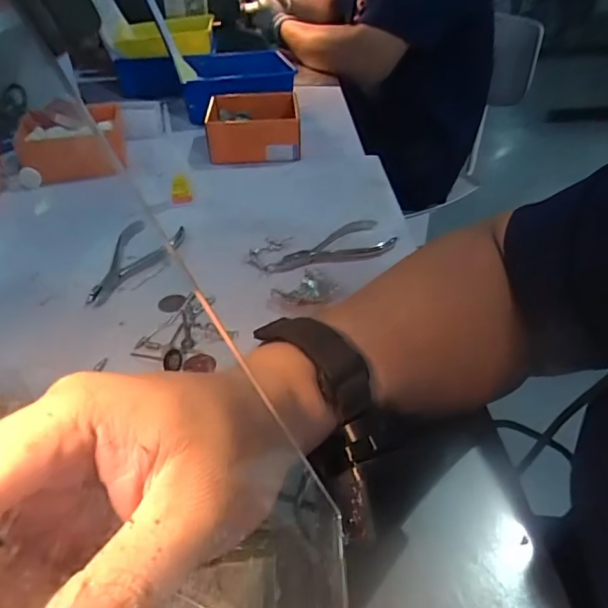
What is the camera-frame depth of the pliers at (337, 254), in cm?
47.7
